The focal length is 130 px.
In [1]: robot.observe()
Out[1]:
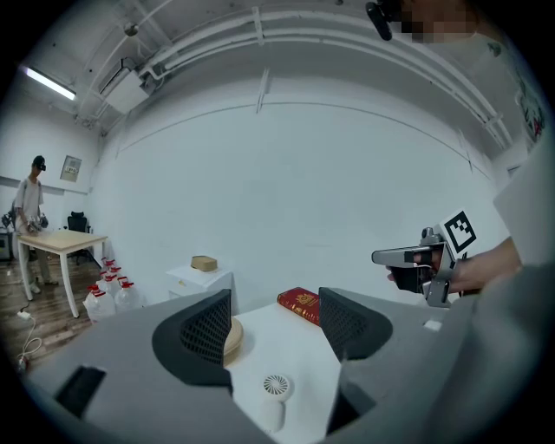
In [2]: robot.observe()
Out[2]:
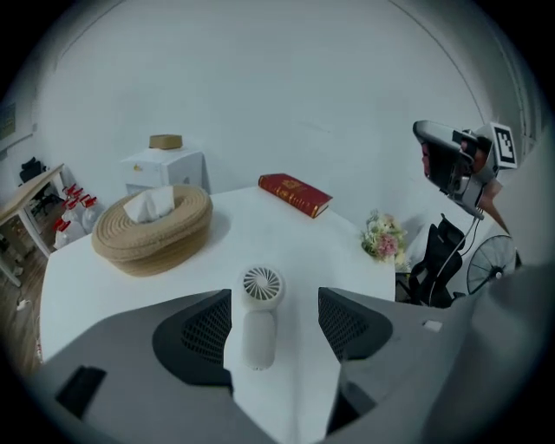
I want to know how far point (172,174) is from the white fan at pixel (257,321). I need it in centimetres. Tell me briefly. The estimated distance from the white fan at pixel (257,321) to point (172,174) is 55.2 cm.
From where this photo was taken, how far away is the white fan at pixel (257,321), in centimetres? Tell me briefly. Looking through the camera, the white fan at pixel (257,321) is about 16.6 cm away.
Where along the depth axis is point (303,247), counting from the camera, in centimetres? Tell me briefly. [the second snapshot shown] The distance from the camera to point (303,247) is 32.1 cm.
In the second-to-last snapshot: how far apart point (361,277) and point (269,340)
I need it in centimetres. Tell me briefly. The distance separating point (361,277) and point (269,340) is roughly 67.9 cm.
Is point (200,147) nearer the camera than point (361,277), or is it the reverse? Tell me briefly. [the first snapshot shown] Comparing point (200,147) and point (361,277), the smaller distance from the camera belongs to point (361,277).
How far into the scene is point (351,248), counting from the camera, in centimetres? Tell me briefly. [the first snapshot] Looking through the camera, point (351,248) is about 74.7 cm away.
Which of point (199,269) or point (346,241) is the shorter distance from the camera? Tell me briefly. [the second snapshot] Of point (199,269) and point (346,241), nearest the camera position is point (199,269).
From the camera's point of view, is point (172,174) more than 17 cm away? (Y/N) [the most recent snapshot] Y
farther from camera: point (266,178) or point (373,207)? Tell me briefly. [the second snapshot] As for point (266,178) and point (373,207), the farther away is point (373,207).
